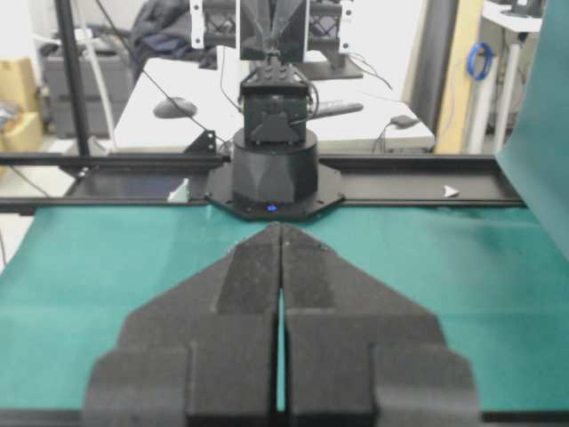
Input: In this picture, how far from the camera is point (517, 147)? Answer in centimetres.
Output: Depth: 81.8 cm.
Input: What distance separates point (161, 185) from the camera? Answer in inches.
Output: Estimated at 34.9 in.
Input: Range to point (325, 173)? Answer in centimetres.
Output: I'd estimate 89.6 cm.
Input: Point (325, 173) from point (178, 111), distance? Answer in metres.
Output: It comes to 0.460 m.
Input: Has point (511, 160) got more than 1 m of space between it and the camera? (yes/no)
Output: No
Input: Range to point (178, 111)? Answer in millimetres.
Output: That's 1219 mm.
